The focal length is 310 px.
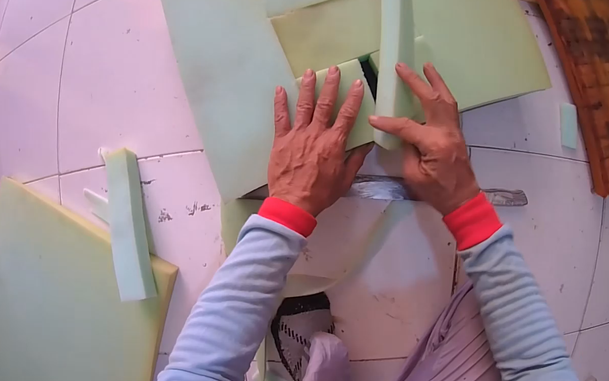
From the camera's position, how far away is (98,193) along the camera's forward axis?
1.742 feet

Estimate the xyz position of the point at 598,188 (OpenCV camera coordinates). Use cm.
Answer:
(60.3, -4.1, 43.6)

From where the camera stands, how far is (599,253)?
0.466m

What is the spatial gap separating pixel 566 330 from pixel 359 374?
1.694ft

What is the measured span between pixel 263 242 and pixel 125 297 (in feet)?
0.982

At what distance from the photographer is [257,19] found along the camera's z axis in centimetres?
38.8

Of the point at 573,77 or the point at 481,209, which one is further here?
the point at 573,77

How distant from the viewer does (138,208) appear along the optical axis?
487 mm

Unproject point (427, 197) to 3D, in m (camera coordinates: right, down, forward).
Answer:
(0.136, 0.004, 0.330)

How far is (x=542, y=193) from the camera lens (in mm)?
478

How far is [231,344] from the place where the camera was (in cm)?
29.7

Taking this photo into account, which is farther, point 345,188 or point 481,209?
point 345,188

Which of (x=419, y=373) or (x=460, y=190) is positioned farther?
(x=419, y=373)

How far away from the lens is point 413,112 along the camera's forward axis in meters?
0.357

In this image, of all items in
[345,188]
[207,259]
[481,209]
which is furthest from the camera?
[207,259]

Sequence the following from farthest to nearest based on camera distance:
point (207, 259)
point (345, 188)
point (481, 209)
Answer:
point (207, 259)
point (345, 188)
point (481, 209)

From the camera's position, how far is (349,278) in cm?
51.3

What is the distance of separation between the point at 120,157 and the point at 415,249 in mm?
537

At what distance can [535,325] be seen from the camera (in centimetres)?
25.3

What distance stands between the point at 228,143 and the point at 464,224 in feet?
0.984

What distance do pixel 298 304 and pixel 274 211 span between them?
0.224 meters

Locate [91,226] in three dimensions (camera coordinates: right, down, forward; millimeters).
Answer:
(-414, 52, 504)

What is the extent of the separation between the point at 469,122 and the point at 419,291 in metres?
0.311
